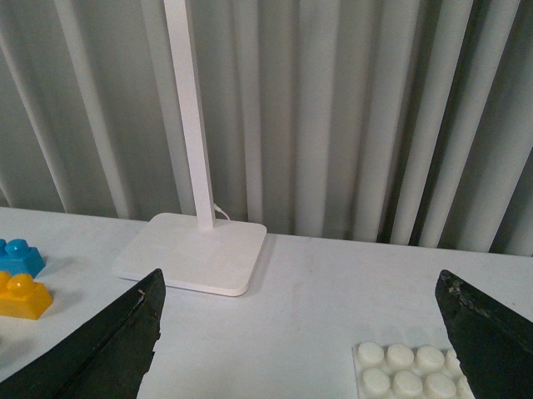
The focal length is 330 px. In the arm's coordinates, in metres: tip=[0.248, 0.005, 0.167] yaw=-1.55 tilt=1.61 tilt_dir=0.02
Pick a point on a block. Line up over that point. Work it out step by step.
Block: at (25, 298)
Going straight down, the gripper lands: below the picture
Error right in the picture ≈ -0.308 m
Error up in the picture ≈ 0.221 m
Picture right, in the arm's axes = (cos(yaw), sin(yaw)) = (cos(-1.55), sin(-1.55)) = (0.021, -1.000)
Picture up, in the arm's axes = (-sin(yaw), cos(yaw)) = (1.000, 0.021)
Move = error right × picture right + error up × picture up = -0.308 × (0.021, -1.000) + 0.221 × (1.000, 0.021) = (0.215, 0.313) m
New position = tip + move = (0.248, 0.005) + (0.215, 0.313) = (0.463, 0.318) m
Length of the move = √(0.215² + 0.313²) = 0.380 m
Lined up to begin with (within 0.02 m)? 0.380 ≥ 0.02, so no
